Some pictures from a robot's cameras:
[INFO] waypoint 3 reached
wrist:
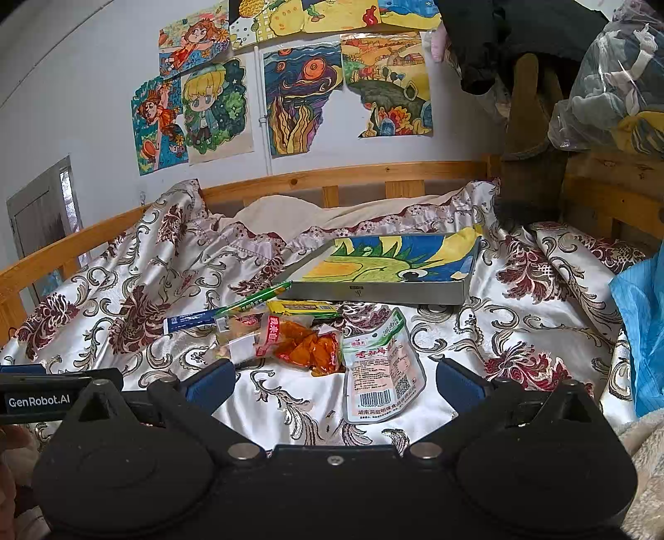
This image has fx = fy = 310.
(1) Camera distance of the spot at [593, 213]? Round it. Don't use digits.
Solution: forty-two centimetres
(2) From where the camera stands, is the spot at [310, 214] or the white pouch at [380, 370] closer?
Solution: the white pouch at [380, 370]
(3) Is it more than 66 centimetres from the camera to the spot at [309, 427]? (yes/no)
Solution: no
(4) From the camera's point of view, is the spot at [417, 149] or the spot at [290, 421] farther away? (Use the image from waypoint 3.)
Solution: the spot at [417, 149]
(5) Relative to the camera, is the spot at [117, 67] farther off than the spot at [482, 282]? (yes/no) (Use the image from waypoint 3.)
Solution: yes
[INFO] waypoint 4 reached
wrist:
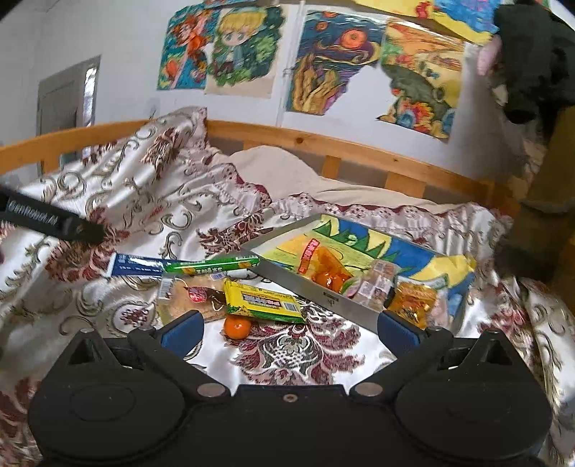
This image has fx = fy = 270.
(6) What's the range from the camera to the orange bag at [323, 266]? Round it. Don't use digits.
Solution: forty centimetres
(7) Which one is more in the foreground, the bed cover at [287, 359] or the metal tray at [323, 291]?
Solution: the bed cover
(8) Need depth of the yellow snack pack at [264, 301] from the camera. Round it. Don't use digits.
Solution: thirty-two centimetres
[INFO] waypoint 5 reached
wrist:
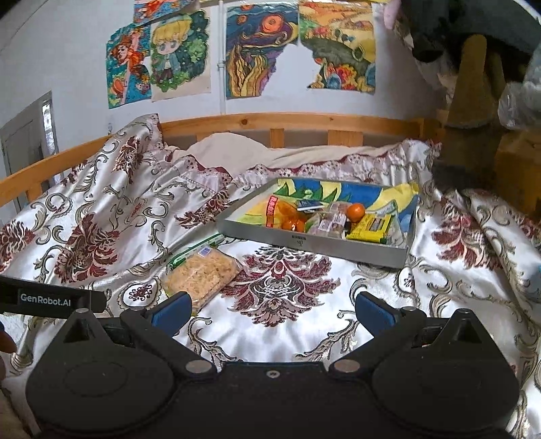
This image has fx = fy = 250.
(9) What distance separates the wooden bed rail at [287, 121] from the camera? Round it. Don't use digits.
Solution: seventy-seven centimetres
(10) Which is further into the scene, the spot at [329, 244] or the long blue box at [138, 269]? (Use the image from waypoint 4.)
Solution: the spot at [329, 244]
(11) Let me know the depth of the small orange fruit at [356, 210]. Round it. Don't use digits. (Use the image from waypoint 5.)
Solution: forty-one centimetres
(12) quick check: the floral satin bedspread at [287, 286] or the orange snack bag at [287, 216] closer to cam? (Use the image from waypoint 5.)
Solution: the floral satin bedspread
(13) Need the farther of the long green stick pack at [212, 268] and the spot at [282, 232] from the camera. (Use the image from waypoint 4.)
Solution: the spot at [282, 232]
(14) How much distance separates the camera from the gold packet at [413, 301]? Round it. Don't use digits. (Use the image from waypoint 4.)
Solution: thirty-four centimetres
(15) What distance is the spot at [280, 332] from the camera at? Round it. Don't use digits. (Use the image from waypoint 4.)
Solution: thirty-three centimetres
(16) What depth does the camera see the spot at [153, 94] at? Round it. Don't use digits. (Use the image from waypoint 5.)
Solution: eighty-one centimetres
